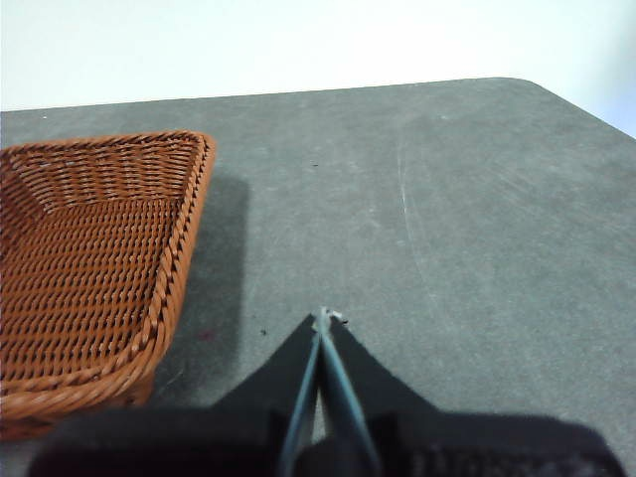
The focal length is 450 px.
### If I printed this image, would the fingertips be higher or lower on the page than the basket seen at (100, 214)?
The fingertips are lower in the image.

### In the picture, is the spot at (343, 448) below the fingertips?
Yes.

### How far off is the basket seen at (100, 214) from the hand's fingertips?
32.9 centimeters, roughly.

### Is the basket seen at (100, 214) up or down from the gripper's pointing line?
Go down.

